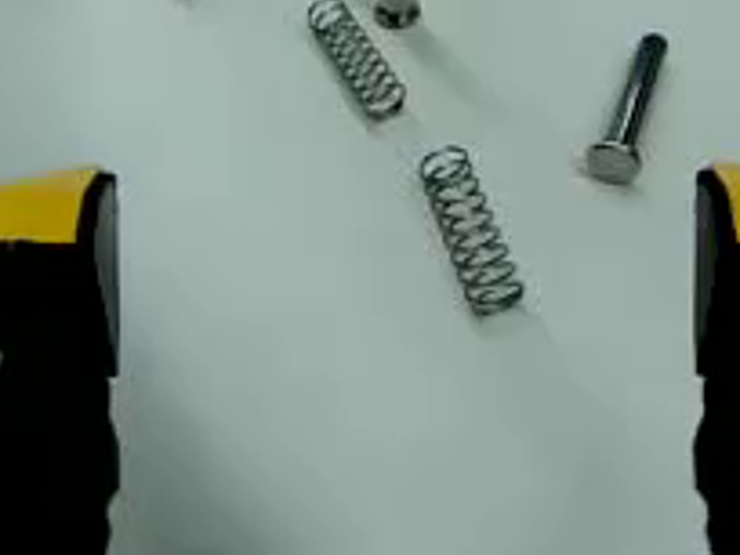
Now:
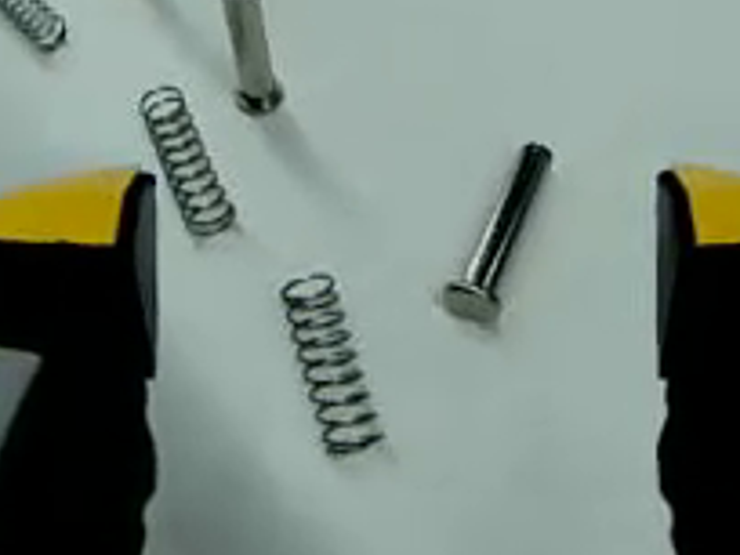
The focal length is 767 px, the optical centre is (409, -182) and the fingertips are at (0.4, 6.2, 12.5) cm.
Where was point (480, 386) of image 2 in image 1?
[619, 245]
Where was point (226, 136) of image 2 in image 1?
[381, 41]
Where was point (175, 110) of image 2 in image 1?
[340, 17]
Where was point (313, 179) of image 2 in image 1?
[452, 80]
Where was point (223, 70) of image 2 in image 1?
out of view
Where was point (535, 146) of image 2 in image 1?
[653, 37]
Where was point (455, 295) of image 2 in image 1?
[599, 154]
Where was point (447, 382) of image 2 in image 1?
[588, 242]
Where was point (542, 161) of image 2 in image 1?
[660, 50]
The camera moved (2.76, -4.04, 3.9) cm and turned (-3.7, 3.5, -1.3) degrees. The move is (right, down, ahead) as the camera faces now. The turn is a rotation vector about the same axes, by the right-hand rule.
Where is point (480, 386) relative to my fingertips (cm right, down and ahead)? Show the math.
In image 1: (619, 245)
Lens distortion: too large to triangulate
Estimated depth ≈ 16.0 cm
Right of the camera ≈ 1.9 cm
Down from the camera ≈ 14.9 cm
From the fingertips = (right, down, depth) − fingertips = (1.9, 14.9, 16.0) − (0.4, 6.2, 12.5) = (1.5, 8.7, 3.5) cm
If I closed now, would that point be between the fingertips? no
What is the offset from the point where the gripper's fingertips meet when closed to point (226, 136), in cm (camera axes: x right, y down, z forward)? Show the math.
In image 1: (381, 41)
Lens distortion: too large to triangulate
Estimated depth ≈ 23.1 cm
Right of the camera ≈ -6.0 cm
Down from the camera ≈ 10.4 cm
From the fingertips = (right, down, depth) − fingertips = (-6.0, 10.4, 23.1) − (0.4, 6.2, 12.5) = (-6.4, 4.2, 10.6) cm
If I closed now, would that point be between the fingertips? no
